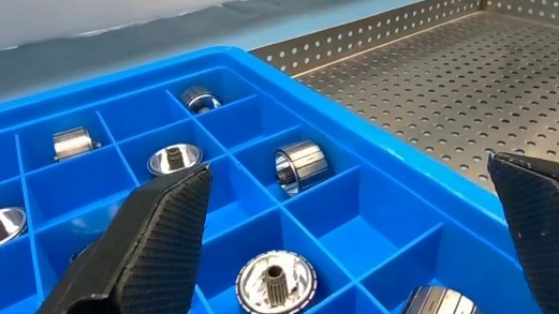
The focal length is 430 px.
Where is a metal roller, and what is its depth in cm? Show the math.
Location: (300, 161)
Edges: (276, 177), (323, 153)
Size in the image = √((323 - 276)² + (177 - 153)²) = 53 px
True size ≈ 3.1 cm
Depth = focal length × true size / size in the image = 430 × 3.1 / 53 = 25.2 cm
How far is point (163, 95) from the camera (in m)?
0.314
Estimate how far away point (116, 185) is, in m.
0.260
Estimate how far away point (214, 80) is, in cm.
33.9
